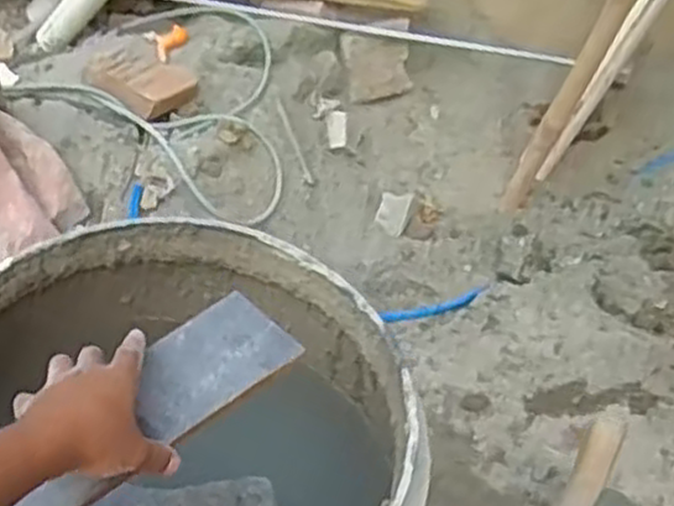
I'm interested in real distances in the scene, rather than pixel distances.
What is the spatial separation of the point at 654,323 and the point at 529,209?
440mm

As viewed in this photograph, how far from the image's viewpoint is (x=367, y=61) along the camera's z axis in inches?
100.76

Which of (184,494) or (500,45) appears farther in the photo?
(500,45)

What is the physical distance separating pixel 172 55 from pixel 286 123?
0.422 m

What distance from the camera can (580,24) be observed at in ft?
8.762

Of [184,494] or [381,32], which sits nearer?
[184,494]

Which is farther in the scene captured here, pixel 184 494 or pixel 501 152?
pixel 501 152

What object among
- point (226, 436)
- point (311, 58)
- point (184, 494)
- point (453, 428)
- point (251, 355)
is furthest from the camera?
point (311, 58)

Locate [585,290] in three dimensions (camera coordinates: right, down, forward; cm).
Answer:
(58.5, 9.4, 215.8)

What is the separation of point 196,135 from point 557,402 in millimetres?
1076

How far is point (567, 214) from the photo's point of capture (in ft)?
8.065

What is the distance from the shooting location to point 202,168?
2123 mm

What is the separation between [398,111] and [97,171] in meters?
1.008

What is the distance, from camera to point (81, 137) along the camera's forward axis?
6.806ft

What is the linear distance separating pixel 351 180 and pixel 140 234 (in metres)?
1.596

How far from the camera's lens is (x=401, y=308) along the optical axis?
218.3cm

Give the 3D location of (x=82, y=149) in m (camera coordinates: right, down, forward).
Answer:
(-0.626, -0.257, 2.045)

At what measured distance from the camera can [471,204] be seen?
8.594ft

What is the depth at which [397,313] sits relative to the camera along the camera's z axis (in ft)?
7.066

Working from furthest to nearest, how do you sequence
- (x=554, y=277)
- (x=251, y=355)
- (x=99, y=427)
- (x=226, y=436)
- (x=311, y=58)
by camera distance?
(x=311, y=58), (x=554, y=277), (x=226, y=436), (x=251, y=355), (x=99, y=427)

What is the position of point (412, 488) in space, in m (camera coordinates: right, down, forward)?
(0.057, 0.180, 0.657)

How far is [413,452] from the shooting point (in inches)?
26.49

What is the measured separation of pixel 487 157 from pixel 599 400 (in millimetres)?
947
